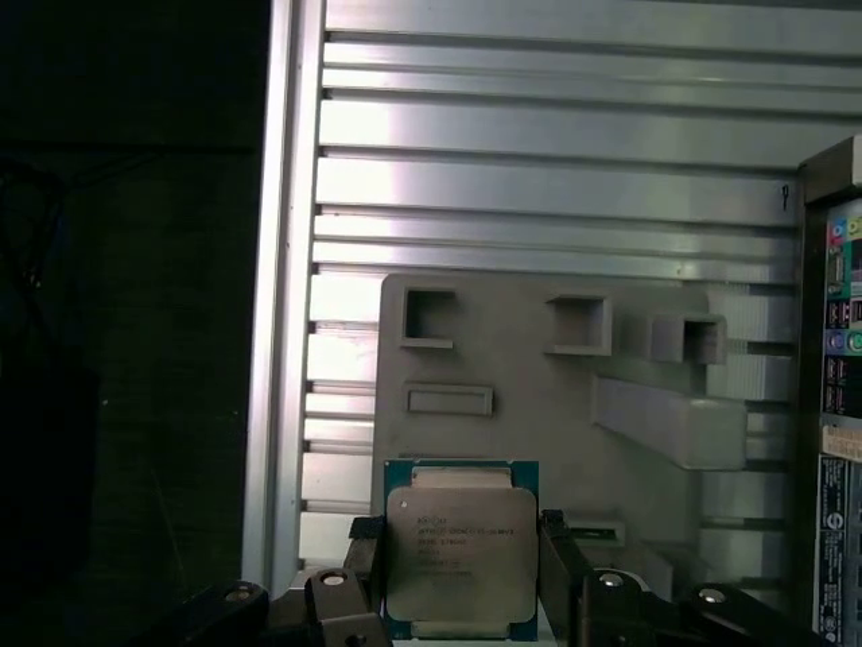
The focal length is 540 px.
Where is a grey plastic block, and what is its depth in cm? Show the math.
Location: (698, 432)
Edge pixels: (663, 455), (675, 392)
Span in pixels = √((675 - 663)² + (455 - 392)²) = 64 px
Physical span ≈ 2.7 cm
Distance from the camera = focal length × physical span / span in pixels = 540 × 2.7 / 64 = 22.8 cm
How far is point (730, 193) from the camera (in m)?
0.36
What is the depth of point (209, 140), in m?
1.20
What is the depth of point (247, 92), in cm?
119.9
